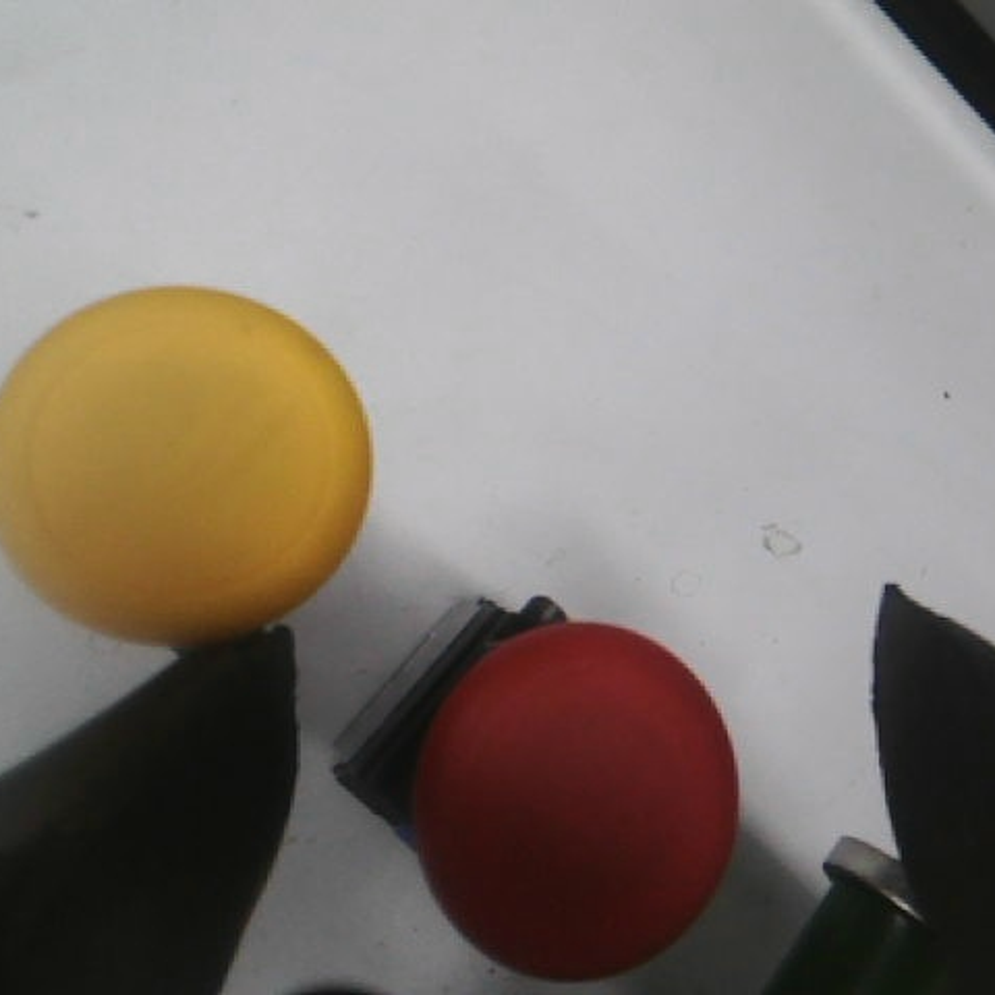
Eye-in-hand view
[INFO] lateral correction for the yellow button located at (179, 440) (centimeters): left by 4.2
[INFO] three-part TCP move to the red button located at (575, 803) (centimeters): left by 0.1, down by 0.4 and back by 0.4
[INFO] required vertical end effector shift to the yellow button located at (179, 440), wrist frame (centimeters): up by 3.6
